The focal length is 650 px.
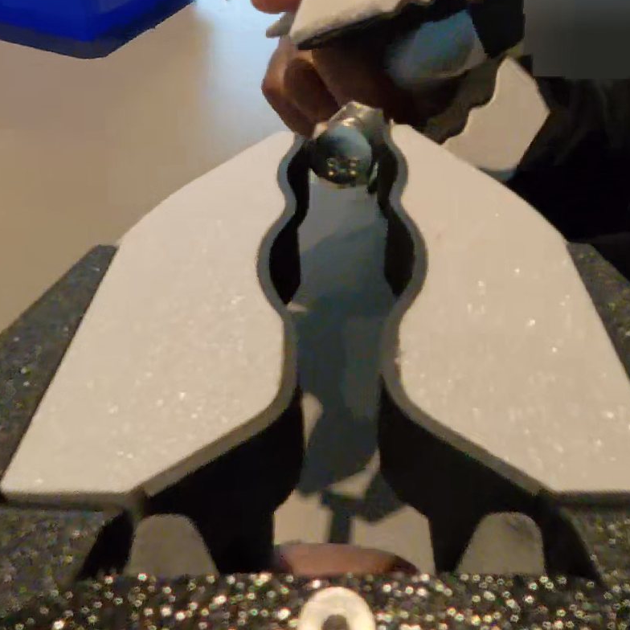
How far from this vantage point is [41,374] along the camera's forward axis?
3.13 inches

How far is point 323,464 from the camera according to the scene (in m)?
0.221

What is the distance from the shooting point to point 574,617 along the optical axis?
0.056 meters

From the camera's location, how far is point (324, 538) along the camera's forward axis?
0.672 feet

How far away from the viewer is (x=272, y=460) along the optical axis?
7.6 cm

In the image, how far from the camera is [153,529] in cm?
6.6
